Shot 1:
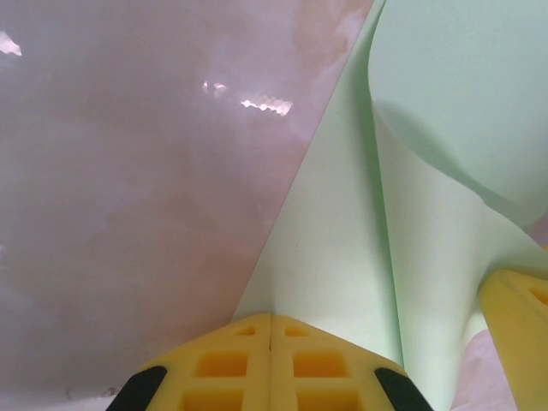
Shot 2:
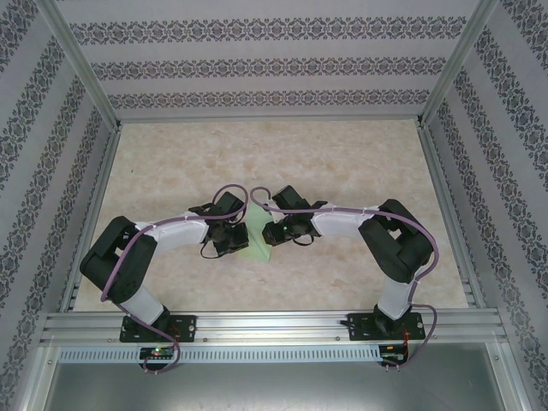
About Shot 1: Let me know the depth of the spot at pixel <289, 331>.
3.2 inches
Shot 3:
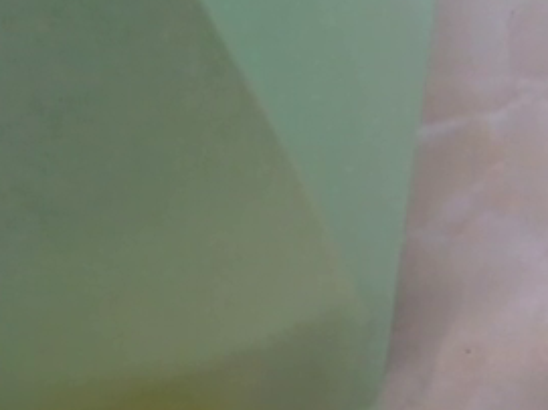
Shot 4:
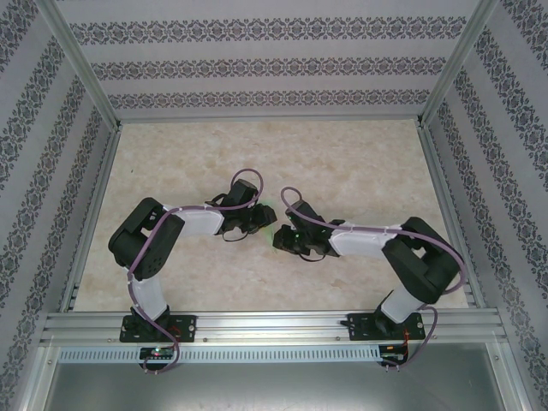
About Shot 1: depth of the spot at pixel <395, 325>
4.4 inches
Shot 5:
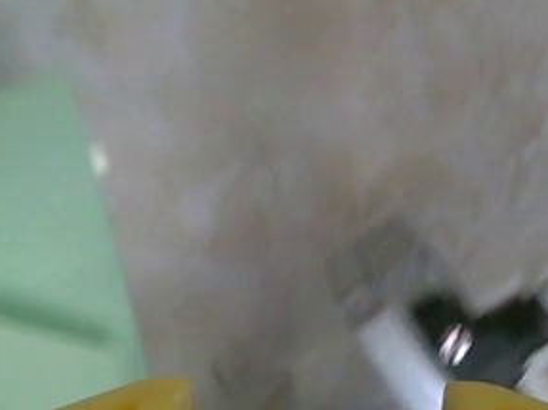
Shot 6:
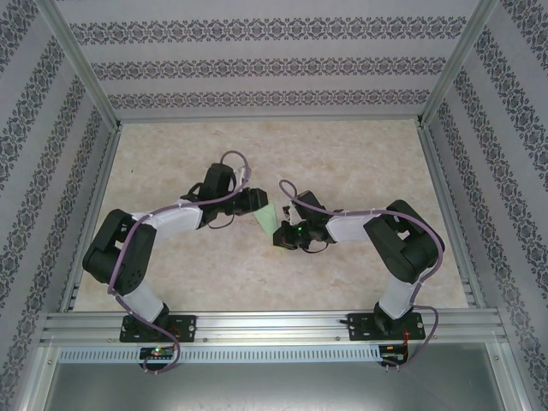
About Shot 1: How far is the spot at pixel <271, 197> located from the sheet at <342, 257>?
1.2 inches
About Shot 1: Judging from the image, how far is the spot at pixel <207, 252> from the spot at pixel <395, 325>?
2.8 inches
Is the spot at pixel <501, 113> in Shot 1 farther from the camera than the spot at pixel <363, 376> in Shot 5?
No
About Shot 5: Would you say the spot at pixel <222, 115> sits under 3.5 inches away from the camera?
No
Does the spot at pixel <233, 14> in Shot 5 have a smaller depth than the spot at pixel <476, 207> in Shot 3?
No
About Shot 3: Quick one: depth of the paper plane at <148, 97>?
3.0 inches
